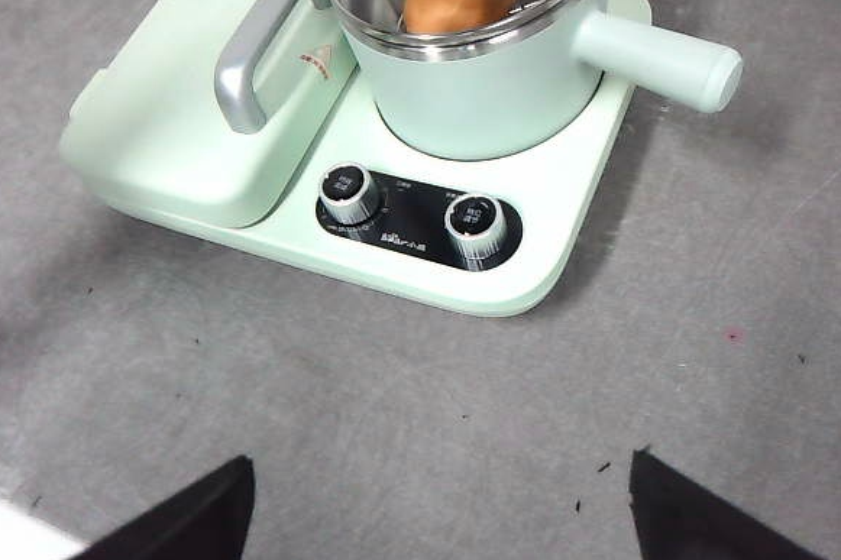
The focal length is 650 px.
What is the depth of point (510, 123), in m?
0.38
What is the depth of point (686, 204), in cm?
42.3
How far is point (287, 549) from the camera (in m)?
0.38
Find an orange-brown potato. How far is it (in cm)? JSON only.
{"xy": [445, 3], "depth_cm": 35.6}
